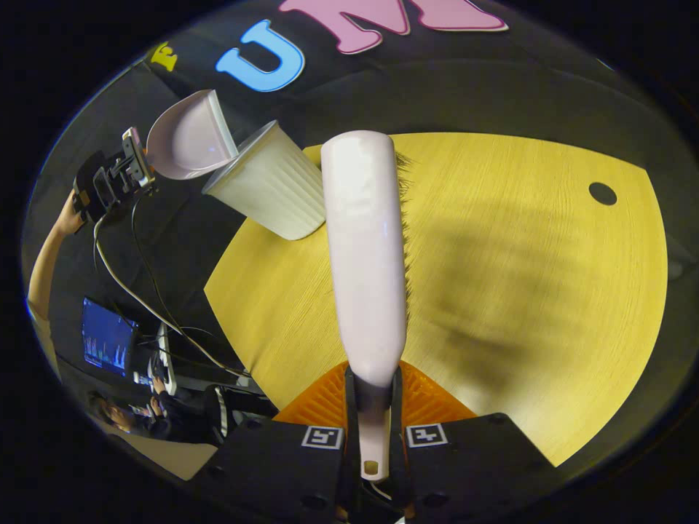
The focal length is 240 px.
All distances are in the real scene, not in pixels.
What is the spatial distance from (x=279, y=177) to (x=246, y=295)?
36.0cm

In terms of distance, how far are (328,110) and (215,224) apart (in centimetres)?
82.3

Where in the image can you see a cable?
(129, 291)

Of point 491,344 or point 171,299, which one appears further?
point 171,299

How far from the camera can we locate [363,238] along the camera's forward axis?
9.9 cm

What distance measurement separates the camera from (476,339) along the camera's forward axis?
0.810ft

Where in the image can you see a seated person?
[138,418]

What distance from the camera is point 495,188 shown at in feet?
1.048

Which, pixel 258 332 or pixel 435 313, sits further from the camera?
pixel 258 332

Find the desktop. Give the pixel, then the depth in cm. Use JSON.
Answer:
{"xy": [539, 291], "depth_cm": 22.2}

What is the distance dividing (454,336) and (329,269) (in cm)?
26.9

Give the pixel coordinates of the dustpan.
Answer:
(186, 139)

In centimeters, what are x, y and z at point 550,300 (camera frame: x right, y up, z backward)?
(24.9, -5.3, -20.8)

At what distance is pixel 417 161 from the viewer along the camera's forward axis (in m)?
0.452

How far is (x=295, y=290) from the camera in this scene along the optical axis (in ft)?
1.558

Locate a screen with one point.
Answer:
[105,338]

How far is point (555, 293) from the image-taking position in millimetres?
207

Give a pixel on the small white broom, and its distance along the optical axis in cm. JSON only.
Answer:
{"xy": [364, 255], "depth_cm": 10.0}

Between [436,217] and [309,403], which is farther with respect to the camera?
[436,217]

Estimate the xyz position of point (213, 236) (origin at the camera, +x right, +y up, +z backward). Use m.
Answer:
(-0.706, 0.155, -1.059)

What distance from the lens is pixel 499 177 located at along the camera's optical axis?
12.75 inches

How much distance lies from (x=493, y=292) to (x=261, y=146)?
0.478 metres

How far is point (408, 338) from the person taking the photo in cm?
30.2
